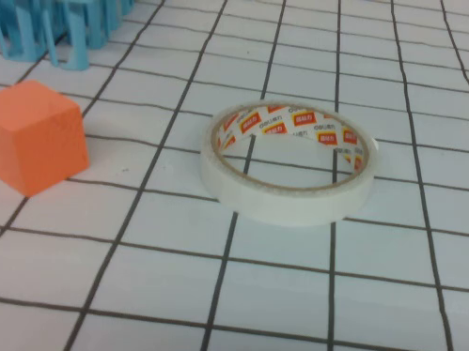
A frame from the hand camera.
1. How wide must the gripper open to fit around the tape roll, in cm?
9.4
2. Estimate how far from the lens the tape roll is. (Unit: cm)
29.1
